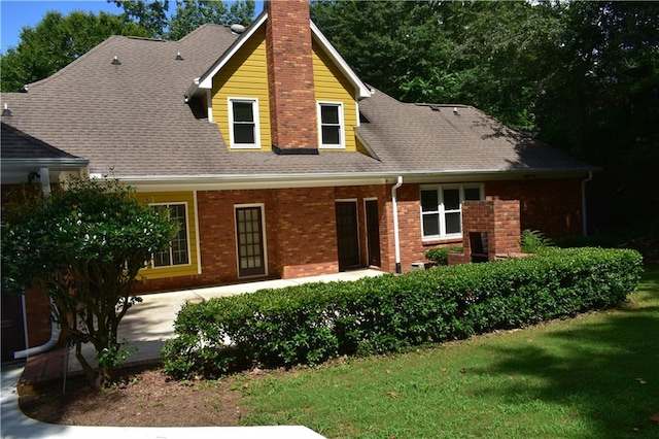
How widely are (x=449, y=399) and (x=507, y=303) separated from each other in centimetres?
309

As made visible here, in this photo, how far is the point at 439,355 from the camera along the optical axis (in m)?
6.39

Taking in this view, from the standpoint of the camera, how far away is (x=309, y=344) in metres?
6.15

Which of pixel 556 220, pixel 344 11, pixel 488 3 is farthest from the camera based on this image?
pixel 344 11

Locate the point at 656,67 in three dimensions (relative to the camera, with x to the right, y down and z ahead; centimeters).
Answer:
(1033, -480, 1542)

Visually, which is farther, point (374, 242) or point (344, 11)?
point (344, 11)

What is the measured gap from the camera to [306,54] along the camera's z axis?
13953mm

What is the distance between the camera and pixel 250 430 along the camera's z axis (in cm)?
436

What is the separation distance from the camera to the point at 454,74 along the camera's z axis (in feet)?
84.7

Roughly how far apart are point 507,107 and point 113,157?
66.7 feet

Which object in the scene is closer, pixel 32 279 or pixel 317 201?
pixel 32 279

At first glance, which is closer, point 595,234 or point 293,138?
point 293,138

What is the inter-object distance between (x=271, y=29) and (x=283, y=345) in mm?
10265

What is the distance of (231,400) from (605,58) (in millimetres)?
14629

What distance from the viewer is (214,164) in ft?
39.6

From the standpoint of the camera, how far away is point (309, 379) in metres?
5.64

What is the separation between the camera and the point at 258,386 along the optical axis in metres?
5.47

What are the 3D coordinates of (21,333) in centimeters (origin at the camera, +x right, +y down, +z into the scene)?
(-454, 168, 719)

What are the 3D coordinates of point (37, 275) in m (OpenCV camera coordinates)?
(-3.06, 0.59, 5.12)

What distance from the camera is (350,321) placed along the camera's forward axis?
6340 mm

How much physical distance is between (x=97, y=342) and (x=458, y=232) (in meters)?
12.1

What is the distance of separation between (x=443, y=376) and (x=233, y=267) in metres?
9.00

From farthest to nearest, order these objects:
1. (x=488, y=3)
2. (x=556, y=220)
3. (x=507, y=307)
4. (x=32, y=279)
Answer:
1. (x=488, y=3)
2. (x=556, y=220)
3. (x=507, y=307)
4. (x=32, y=279)
